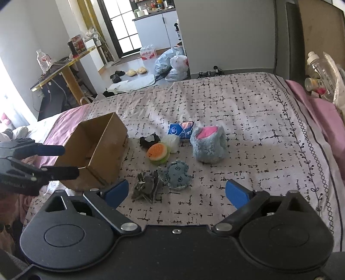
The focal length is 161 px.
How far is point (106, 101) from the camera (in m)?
0.716
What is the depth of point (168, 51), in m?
1.620
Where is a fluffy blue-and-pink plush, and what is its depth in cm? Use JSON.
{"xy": [209, 144], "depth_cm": 32.2}
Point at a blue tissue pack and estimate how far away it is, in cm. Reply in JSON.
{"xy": [182, 129], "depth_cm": 42.4}
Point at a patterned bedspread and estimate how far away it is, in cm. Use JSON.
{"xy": [237, 103], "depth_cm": 48.0}
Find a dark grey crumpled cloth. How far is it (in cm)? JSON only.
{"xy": [146, 186], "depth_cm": 31.9}
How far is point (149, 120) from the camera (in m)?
0.539
